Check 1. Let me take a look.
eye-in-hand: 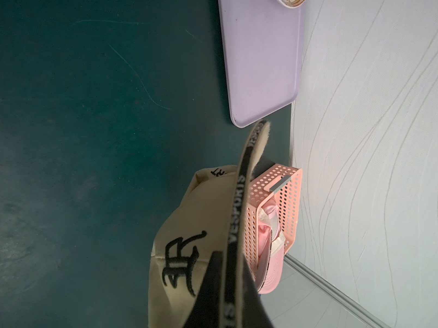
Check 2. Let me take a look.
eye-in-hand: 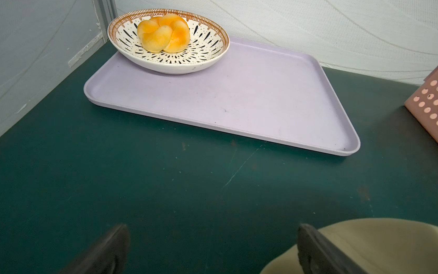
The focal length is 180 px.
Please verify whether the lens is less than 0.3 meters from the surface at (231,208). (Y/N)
Y.
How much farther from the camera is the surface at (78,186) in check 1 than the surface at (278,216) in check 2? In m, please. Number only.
0.071
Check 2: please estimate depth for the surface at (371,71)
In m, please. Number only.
0.440
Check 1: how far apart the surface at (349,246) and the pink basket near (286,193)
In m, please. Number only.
0.298
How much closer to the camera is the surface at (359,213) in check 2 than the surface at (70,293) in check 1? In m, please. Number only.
0.086
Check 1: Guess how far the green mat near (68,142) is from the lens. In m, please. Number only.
0.226
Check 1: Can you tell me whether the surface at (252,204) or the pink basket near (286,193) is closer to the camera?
surface at (252,204)
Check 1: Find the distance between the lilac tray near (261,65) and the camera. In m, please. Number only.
0.394
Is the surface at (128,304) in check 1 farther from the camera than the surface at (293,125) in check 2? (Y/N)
Y.
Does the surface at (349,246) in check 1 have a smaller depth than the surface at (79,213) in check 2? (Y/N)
N.
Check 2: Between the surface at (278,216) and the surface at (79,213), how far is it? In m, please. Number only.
0.181
